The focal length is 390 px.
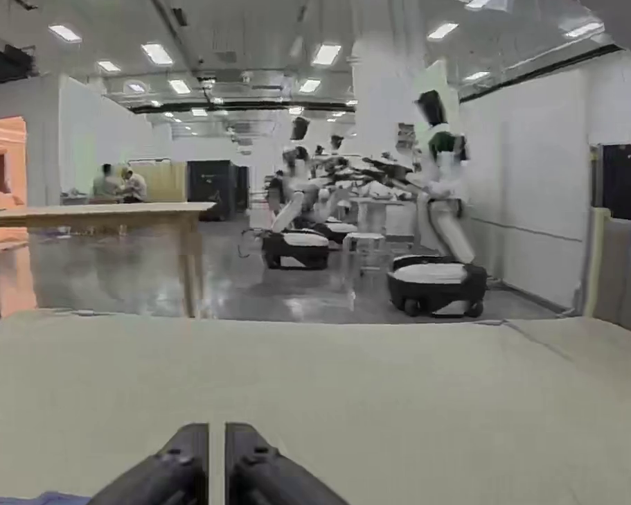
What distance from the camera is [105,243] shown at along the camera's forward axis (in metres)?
5.569

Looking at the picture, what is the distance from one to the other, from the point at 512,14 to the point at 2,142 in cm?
1049.3

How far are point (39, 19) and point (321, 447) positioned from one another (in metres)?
9.257

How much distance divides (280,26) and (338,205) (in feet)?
16.306

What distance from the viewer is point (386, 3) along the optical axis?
5523 millimetres

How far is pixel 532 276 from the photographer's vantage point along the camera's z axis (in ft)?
9.975

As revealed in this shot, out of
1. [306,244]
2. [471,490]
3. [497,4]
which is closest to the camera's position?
[471,490]

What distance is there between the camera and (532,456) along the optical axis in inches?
20.70

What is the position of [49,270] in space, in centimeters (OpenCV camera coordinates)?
(-291.2, 20.2, 365.7)

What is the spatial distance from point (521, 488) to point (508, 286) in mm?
3236

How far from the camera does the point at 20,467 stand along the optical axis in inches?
15.14

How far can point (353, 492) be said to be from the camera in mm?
462

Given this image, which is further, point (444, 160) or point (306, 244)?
point (306, 244)

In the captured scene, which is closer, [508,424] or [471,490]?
[471,490]

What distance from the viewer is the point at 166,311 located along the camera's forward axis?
102.69 inches

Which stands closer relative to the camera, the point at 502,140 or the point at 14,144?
the point at 502,140

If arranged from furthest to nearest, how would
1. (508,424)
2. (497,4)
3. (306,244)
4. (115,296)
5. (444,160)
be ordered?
(497,4) > (306,244) > (115,296) > (444,160) > (508,424)

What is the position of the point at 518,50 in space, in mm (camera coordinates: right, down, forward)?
(4991, -4532, 7857)

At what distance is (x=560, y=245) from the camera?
2726 mm

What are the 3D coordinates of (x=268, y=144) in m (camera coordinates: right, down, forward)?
(-0.897, -2.190, 7.768)

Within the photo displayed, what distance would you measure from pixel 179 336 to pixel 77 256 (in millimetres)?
4497

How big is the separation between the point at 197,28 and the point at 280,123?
9.643 feet

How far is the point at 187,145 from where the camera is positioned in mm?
7626
